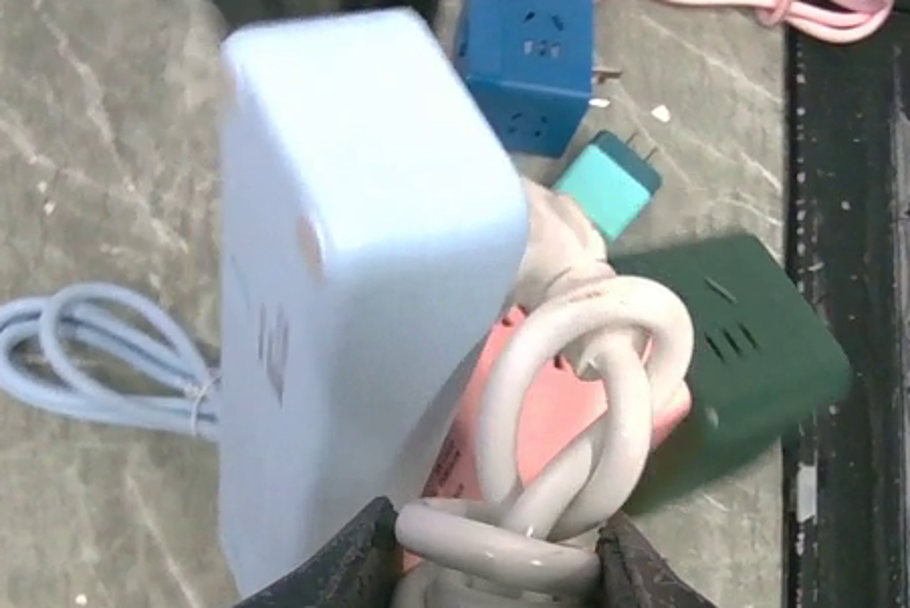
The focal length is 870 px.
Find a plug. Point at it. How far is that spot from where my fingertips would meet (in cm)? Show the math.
Where the fingertips would meet: pixel (504, 524), depth ≈ 14.9 cm
Plug: pixel (610, 178), depth ≈ 42.8 cm
Ahead = object depth − fingertip depth = 42.8 − 14.9 = 27.9 cm
Right of the fingertips ≈ 4.0 cm
Down from the fingertips ≈ -13.7 cm
Distance = √(ahead² + right² + down²) = √(27.9² + 4.0² + (-13.7)²) = 31.3 cm
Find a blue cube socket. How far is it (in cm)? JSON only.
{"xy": [527, 21], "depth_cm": 39.6}
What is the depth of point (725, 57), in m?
0.488
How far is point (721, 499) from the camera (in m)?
0.439
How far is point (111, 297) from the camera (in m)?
0.378
